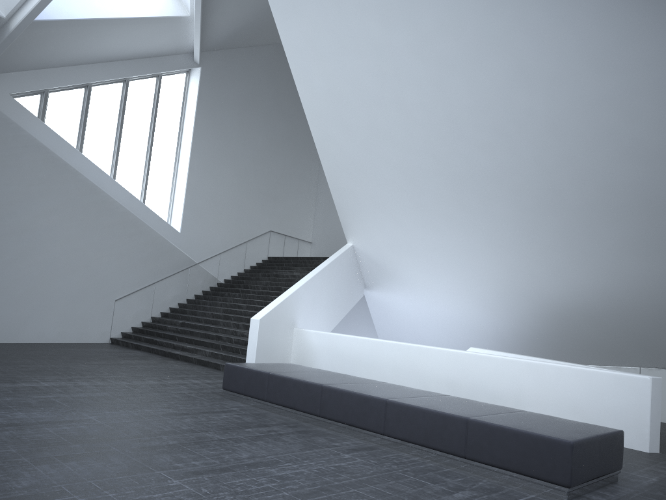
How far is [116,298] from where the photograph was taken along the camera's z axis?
681 inches

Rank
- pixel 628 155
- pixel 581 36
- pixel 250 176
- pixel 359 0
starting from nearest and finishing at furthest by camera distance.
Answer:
pixel 581 36 → pixel 628 155 → pixel 359 0 → pixel 250 176

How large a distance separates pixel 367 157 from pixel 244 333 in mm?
5485

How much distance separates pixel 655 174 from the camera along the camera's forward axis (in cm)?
896

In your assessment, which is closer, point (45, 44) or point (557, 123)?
point (557, 123)

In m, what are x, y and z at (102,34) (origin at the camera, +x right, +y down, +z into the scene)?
(-6.05, -5.64, 15.12)

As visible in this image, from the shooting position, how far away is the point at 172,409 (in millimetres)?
8133

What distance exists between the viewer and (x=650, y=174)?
9022mm

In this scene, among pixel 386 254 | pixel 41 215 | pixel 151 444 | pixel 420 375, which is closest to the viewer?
pixel 151 444

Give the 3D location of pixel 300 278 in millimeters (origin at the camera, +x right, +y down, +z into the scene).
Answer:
(-1103, 969, 19758)

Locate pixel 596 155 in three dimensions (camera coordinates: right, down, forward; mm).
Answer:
(4325, -1552, 9459)

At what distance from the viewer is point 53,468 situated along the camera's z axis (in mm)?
5007

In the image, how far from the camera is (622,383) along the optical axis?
8.77 meters

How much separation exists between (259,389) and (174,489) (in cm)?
410

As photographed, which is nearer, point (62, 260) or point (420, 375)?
point (420, 375)

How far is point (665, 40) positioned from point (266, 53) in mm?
18215

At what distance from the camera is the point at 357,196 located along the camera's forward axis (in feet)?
51.6

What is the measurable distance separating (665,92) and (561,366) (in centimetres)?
443

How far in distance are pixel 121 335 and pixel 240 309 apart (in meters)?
3.69

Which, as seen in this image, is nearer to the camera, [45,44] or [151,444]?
[151,444]

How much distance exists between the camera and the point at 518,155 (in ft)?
34.9

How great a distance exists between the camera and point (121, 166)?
1807cm

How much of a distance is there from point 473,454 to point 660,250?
595 cm
